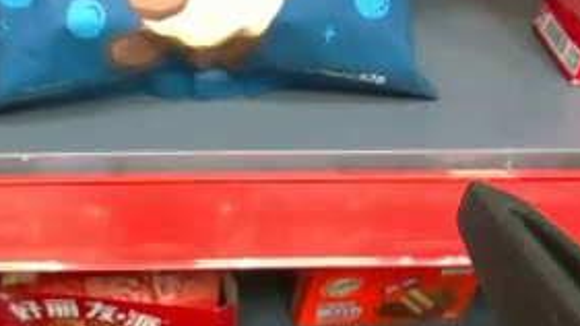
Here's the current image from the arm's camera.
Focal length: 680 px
Input: Between point (327, 147) and point (368, 236), how far is it? Answer in inches. Just the number.
Output: 1.6
Input: Find the distance between point (314, 153) and the camera. Answer in inches. Just the number.
Output: 11.0
Input: In terms of depth, which comes first from the camera: point (368, 236) or point (256, 304)?
Output: point (368, 236)
Input: Tell me how far it is between point (52, 250) and point (46, 291). Answer in inches. Just the number.
Output: 12.9
Input: Quick one: depth of point (46, 291)? Answer in inches. Just the number.
Output: 22.1
Input: What is the depth value of point (327, 147)? Answer in inches. Just the number.
Output: 11.2
